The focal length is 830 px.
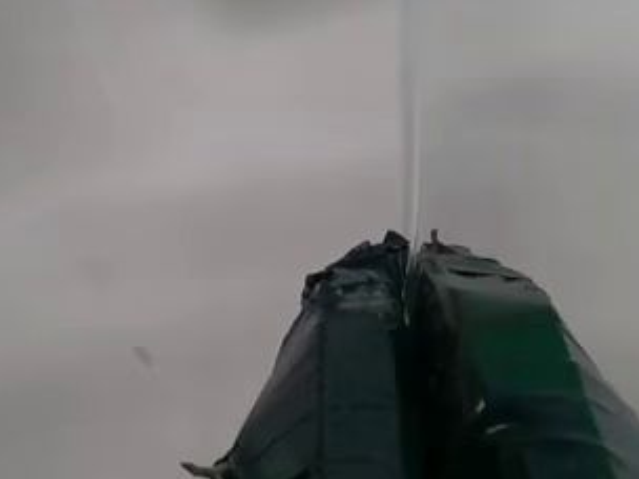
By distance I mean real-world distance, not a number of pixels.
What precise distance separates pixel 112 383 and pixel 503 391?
0.269 feet

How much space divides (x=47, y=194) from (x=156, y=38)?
0.036 metres

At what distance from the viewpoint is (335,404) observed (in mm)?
65

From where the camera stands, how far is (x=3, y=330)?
0.133 m

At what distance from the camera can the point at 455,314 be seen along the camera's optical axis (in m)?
0.075

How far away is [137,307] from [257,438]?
0.075m

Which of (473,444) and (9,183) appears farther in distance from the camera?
(9,183)

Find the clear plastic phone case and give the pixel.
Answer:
[612, 127]

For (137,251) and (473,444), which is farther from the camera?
(137,251)

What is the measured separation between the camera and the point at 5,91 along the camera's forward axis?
0.483 ft

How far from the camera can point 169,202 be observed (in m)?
0.144

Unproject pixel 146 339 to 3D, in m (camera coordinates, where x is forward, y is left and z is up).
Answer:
(0.134, 0.028, -0.016)

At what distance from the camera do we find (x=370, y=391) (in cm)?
6.6

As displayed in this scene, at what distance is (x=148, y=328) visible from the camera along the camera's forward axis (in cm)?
13.5

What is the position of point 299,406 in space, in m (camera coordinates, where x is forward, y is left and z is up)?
(0.066, 0.002, -0.013)

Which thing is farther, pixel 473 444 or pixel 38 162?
pixel 38 162

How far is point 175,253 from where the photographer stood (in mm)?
141
